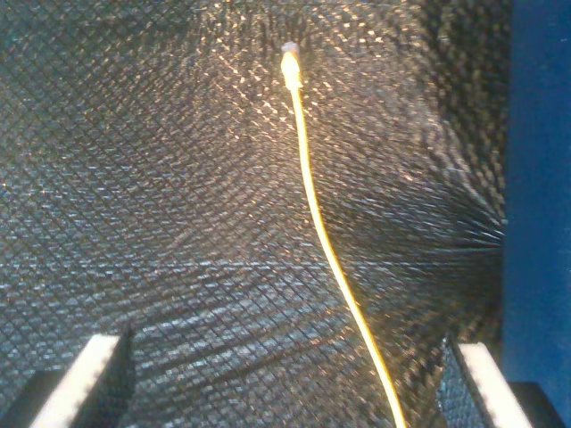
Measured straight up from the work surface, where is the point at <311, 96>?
0.0 centimetres
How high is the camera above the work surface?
41.5 centimetres
